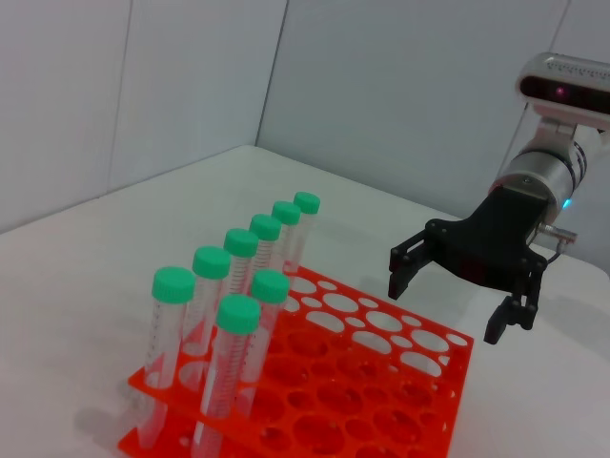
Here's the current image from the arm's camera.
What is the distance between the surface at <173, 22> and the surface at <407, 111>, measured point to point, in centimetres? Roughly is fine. 38
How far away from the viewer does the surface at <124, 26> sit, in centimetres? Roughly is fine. 53
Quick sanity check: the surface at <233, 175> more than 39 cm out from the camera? Yep.
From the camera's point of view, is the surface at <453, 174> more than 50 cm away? Yep.
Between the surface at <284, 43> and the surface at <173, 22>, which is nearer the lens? surface at <173, 22>
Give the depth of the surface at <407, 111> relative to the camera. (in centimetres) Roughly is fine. 84
